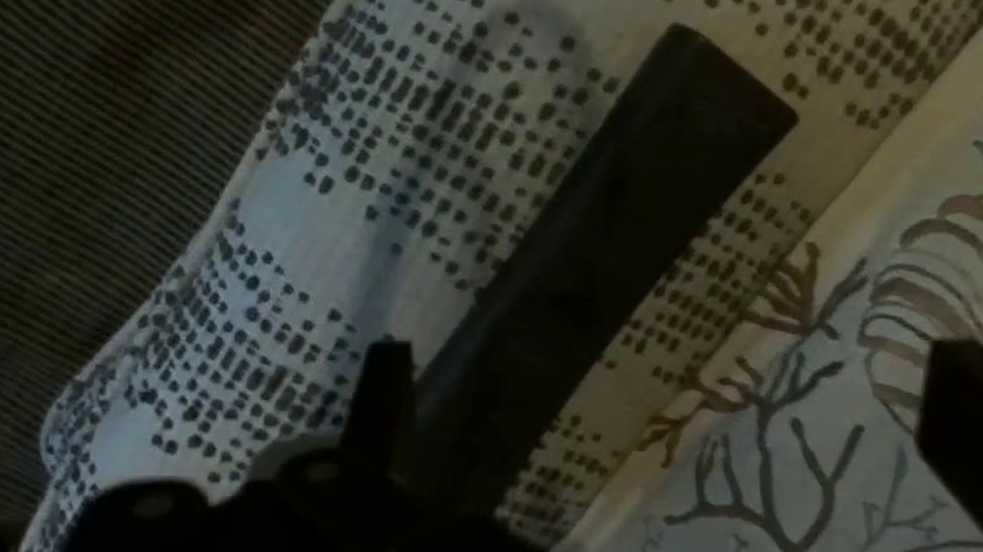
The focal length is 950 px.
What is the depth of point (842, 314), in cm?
34.7
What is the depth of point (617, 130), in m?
0.316
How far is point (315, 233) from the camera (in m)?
0.339
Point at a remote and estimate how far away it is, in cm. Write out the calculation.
Position in the image: (611, 219)
Edge pixels: (524, 237), (628, 318)
Size in pixels = sqrt((628 - 524)**2 + (318 - 237)**2) = 132 px
True size ~ 4.8 cm
Distance = focal length * true size / size in pixels = 950 * 4.8 / 132 = 34.5 cm
